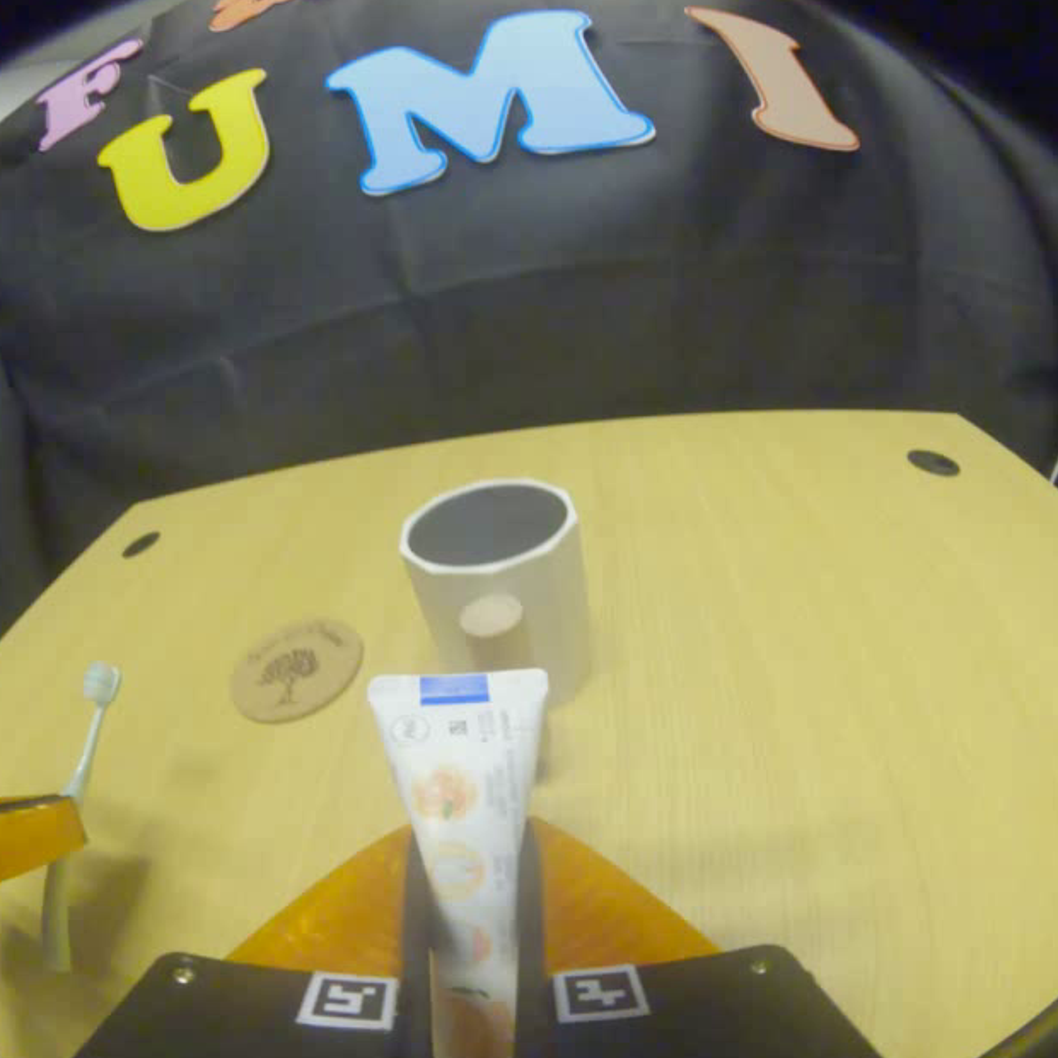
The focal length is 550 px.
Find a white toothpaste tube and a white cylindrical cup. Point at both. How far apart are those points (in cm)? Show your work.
White toothpaste tube: at (461, 717), depth ~ 13.0 cm
White cylindrical cup: at (492, 534), depth ~ 26.7 cm
Difference across the image ~ 7.2 cm
Depth difference = 26.7 - 13.0 = 13.7 cm
Straight-line distance = sqrt(difference across the image**2 + depth difference**2) = sqrt(7.2**2 + 13.7**2) = 15.5 cm
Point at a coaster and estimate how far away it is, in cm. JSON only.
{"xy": [296, 671], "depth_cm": 31.4}
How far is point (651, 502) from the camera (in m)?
0.387
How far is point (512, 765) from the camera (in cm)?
12.7
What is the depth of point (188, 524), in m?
0.554
